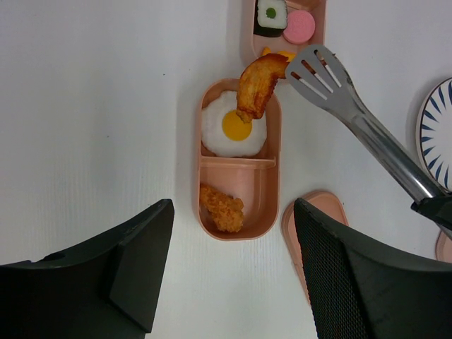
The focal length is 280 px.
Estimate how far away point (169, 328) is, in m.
0.346
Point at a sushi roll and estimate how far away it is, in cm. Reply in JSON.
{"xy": [270, 12], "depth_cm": 34.9}
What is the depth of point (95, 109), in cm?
31.5
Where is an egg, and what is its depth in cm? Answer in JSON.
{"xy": [231, 138], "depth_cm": 35.1}
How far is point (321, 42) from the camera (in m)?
0.360
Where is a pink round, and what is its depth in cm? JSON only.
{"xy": [299, 32], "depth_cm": 36.7}
